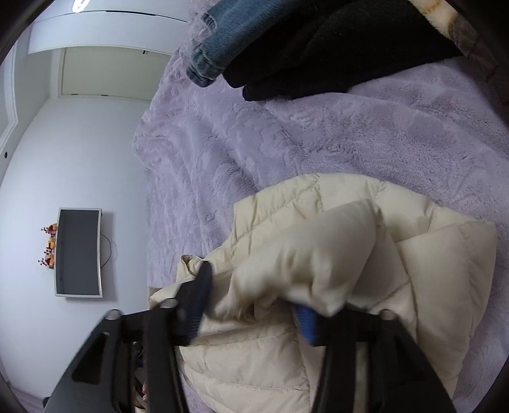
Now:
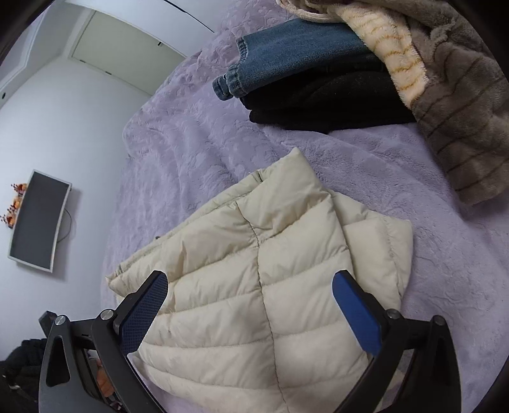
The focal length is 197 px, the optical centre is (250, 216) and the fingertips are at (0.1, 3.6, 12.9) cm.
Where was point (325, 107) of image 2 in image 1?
[333, 56]
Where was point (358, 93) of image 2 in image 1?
[370, 26]
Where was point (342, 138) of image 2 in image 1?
[368, 93]
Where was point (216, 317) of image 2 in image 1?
[246, 358]
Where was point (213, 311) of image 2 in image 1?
[243, 351]
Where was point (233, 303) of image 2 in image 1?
[263, 345]
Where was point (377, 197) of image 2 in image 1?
[442, 180]
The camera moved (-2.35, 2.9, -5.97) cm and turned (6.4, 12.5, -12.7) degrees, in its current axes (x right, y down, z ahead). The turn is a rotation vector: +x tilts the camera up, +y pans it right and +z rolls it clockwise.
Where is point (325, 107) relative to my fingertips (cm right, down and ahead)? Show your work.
Match in image 1: (333, 56)
Lens distortion: too large to triangulate
Depth ≈ 19.3 cm
Right of the camera ≈ 8.9 cm
Down from the camera ≈ -12.8 cm
Offset = (right, down, depth) - fingertips = (8.9, -12.8, 19.3) - (0.1, 3.6, 12.9) = (8.8, -16.4, 6.4) cm
Between the fingers? no
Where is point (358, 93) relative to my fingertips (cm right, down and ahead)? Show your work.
Match in image 1: (370, 26)
Lens distortion: too large to triangulate
Depth ≈ 15.8 cm
Right of the camera ≈ 11.7 cm
Down from the camera ≈ -13.4 cm
Offset = (right, down, depth) - fingertips = (11.7, -13.4, 15.8) - (0.1, 3.6, 12.9) = (11.6, -17.0, 2.9) cm
Between the fingers? no
